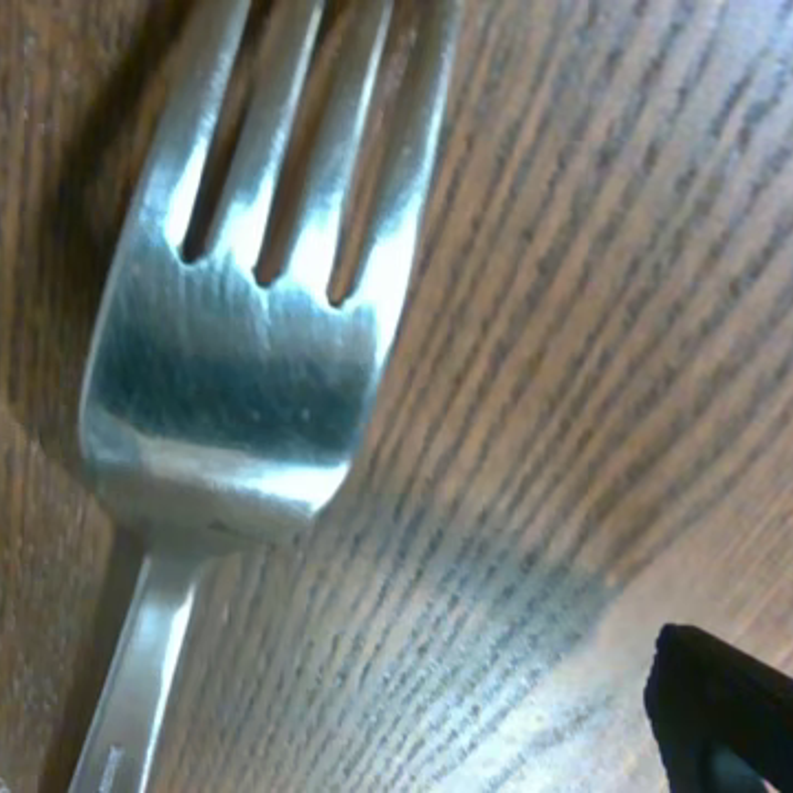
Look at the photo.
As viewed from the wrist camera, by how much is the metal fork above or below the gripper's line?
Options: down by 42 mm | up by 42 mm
up by 42 mm

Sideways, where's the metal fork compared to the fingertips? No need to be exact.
Left by 7 mm.

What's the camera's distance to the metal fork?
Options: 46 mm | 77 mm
77 mm

